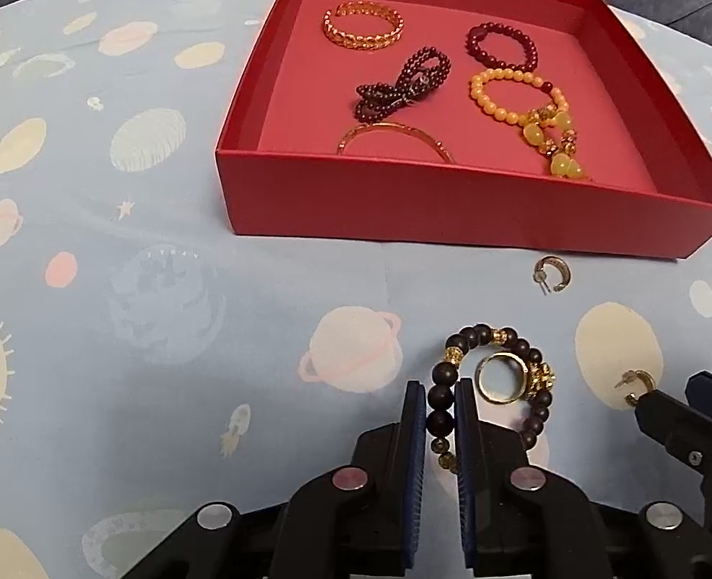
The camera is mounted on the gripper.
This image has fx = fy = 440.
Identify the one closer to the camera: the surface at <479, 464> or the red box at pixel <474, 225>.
The surface at <479, 464>.
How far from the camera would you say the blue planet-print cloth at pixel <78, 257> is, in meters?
0.182m.
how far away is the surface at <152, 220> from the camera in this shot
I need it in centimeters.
19.3cm.
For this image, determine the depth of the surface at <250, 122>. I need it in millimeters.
191mm.
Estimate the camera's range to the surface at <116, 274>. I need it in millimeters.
180mm.
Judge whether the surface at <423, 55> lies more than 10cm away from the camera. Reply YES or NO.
YES.
